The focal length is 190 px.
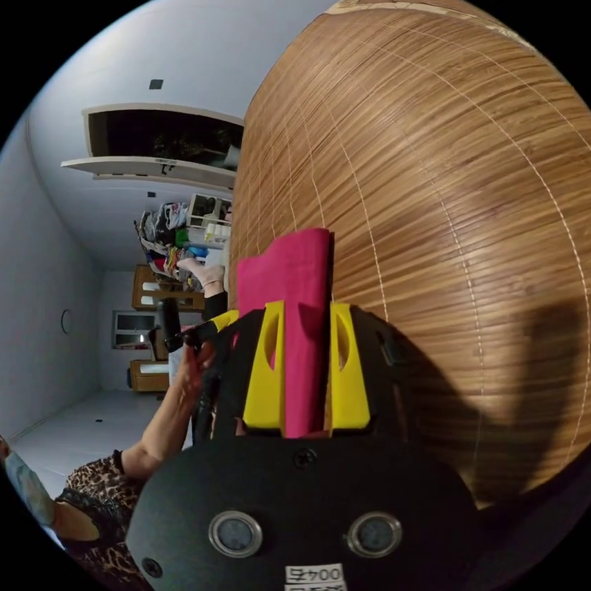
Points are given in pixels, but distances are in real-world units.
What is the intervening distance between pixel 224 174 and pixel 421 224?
2050 millimetres

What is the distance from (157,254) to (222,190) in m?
1.640

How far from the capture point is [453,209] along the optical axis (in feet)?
0.352

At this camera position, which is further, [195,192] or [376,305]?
[195,192]

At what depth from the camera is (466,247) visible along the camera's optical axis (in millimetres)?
100

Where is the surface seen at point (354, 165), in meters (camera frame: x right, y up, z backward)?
(0.069, 0.158, -0.198)

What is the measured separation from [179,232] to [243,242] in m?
2.698

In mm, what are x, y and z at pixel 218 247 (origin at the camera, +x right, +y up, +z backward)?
(-1188, 759, -2837)

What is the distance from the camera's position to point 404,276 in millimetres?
145

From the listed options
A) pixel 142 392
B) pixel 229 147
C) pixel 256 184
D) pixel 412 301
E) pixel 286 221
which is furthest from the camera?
pixel 142 392

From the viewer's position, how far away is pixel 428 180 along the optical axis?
0.124 m

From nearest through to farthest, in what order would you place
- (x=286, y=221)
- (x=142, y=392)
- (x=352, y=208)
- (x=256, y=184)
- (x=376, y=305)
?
(x=376, y=305), (x=352, y=208), (x=286, y=221), (x=256, y=184), (x=142, y=392)

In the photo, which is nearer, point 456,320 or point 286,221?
point 456,320

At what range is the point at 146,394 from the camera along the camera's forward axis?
3595mm

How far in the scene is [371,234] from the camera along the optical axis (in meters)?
0.178

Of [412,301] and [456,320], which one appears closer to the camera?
[456,320]

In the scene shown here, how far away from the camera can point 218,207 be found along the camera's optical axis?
2.639m

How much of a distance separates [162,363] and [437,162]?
542.4 centimetres

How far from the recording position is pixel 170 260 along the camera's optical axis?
259.0 centimetres

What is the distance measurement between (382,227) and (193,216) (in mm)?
2974

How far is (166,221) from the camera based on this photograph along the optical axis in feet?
8.058

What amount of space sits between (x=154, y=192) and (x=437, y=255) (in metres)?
3.427

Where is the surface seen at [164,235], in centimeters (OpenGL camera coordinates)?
(-200.8, 94.7, -251.4)
